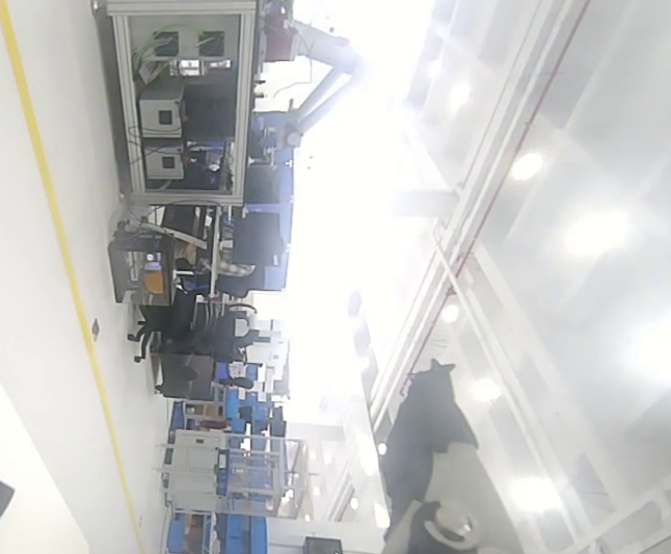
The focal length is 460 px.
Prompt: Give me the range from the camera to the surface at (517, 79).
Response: 5.92m.

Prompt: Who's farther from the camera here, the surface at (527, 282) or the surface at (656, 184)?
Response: The surface at (527, 282).

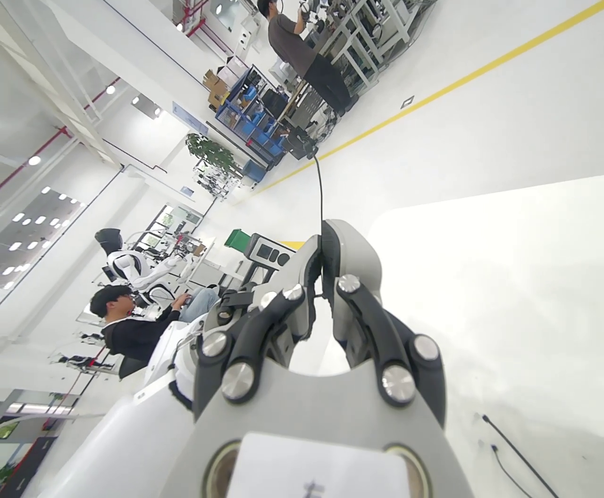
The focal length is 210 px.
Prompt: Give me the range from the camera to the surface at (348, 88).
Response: 3.44m.

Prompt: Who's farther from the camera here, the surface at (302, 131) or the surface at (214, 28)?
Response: The surface at (214, 28).

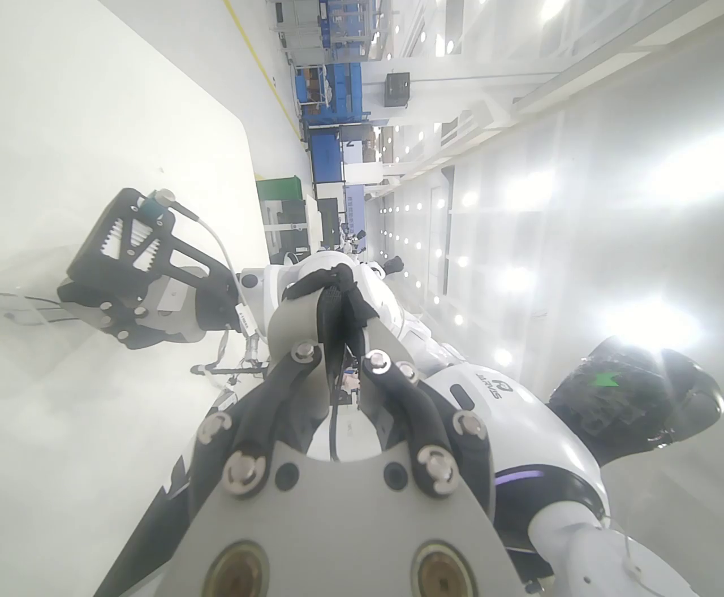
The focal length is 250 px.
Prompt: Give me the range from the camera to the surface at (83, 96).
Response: 0.23m.

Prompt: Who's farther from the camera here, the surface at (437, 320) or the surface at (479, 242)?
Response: The surface at (437, 320).

